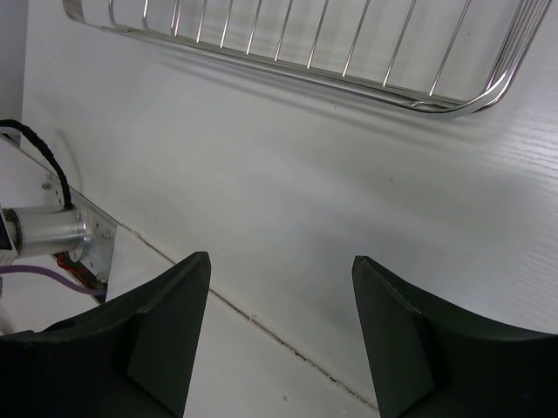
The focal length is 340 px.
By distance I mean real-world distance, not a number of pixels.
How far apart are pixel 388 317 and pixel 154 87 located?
0.368m

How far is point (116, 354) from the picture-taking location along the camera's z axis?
0.067 m

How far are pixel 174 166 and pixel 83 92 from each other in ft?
0.711

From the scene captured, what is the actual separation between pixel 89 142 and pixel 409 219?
432 mm

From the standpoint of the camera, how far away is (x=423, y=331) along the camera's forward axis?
0.076 meters

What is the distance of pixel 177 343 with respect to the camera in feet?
0.344

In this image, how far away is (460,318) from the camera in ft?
0.260

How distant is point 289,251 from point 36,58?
21.26 inches

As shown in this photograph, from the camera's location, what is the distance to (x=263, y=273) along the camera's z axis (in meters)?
0.309

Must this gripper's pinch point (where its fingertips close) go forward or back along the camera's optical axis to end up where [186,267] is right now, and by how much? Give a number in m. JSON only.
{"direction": "back", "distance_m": 0.026}

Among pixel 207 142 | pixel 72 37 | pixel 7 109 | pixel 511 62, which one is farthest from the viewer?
pixel 7 109

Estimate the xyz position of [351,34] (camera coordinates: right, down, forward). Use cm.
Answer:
(4.8, -13.0, 24.7)

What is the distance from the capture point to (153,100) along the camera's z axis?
380mm

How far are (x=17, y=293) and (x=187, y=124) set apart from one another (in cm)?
55.2

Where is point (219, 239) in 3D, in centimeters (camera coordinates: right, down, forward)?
(-6.5, 2.5, 33.8)

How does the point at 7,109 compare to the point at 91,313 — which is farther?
the point at 7,109

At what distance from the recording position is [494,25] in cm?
19.9

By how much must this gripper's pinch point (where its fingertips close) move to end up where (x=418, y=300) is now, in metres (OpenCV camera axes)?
(0.039, 0.002, -0.057)

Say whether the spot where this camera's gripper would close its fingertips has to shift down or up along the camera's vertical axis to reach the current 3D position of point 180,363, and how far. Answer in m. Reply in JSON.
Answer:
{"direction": "down", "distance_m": 0.026}

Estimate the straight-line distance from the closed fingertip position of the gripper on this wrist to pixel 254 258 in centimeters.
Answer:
16.8

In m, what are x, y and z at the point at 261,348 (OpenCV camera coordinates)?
(-0.021, 0.124, 0.313)

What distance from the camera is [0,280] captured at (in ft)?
2.224

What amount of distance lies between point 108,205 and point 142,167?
9.1 centimetres

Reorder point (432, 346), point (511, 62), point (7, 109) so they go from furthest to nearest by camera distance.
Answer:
point (7, 109)
point (511, 62)
point (432, 346)

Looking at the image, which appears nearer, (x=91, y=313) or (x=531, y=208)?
(x=91, y=313)

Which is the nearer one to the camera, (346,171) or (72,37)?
(346,171)

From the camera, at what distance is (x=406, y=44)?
227 mm
